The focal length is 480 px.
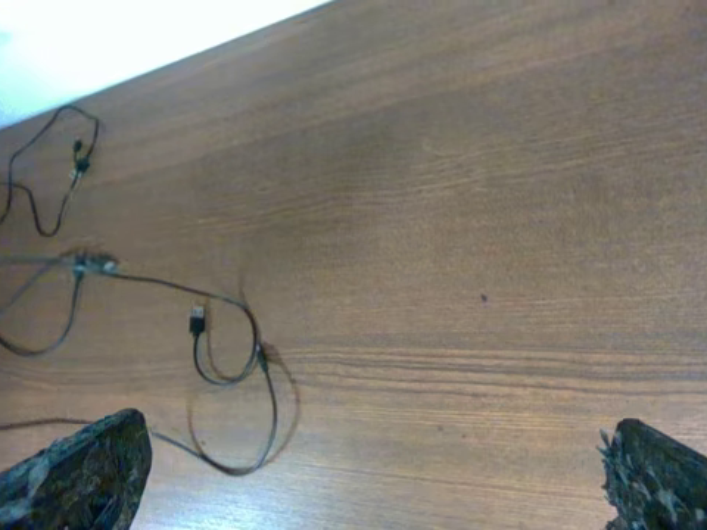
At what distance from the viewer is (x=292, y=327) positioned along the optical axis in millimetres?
471

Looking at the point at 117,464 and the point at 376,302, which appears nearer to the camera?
the point at 117,464

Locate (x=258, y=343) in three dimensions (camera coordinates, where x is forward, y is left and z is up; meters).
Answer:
(0.487, 0.094, -0.079)

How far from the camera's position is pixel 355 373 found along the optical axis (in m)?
0.428

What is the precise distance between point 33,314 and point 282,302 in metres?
0.422

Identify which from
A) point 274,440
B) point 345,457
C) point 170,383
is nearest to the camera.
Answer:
point 345,457

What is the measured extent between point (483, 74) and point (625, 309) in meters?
0.238

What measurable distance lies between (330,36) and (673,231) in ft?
1.287

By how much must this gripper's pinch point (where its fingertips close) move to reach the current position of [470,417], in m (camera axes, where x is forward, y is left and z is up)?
(0.277, -0.087, -0.086)

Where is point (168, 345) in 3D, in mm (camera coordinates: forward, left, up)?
(547, 205, -90)

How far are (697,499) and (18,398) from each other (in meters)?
0.787

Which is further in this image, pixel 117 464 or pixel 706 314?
pixel 706 314

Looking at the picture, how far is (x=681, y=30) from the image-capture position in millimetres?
352

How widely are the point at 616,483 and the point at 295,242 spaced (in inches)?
16.55

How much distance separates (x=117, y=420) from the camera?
0.089 meters

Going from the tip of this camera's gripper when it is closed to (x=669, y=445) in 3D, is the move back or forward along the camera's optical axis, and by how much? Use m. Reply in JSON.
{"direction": "back", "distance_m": 0.019}

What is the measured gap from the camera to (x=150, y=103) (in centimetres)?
65.1

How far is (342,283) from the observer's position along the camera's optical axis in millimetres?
453

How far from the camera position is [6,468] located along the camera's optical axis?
64.2cm

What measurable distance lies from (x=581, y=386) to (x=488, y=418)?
74mm

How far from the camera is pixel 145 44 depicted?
621 millimetres

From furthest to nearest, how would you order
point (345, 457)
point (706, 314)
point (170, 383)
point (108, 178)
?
point (108, 178) > point (170, 383) > point (345, 457) > point (706, 314)

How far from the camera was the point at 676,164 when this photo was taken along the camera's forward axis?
1.101 ft

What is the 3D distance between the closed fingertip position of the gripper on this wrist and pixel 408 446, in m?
0.322

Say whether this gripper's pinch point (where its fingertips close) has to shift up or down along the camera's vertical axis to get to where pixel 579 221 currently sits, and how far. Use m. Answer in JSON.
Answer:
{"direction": "up", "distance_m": 0.068}

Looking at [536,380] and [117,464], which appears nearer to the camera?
[117,464]

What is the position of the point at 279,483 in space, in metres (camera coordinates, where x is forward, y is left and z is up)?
(0.445, 0.068, -0.202)
